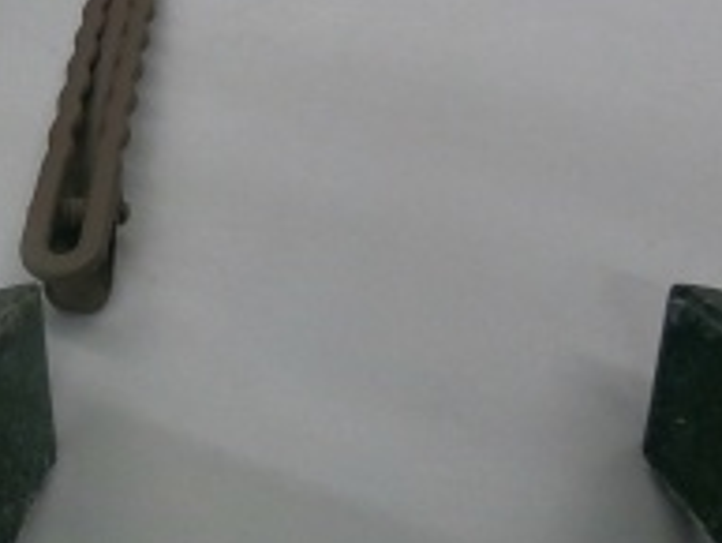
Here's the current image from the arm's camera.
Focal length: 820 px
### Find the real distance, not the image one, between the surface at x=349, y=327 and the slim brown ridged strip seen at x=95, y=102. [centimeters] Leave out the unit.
4.9

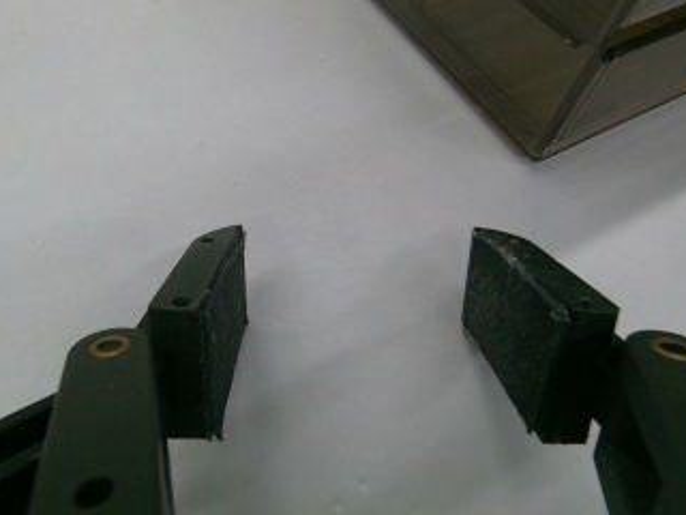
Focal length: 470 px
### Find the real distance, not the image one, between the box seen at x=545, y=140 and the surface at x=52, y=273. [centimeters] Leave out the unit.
12.9

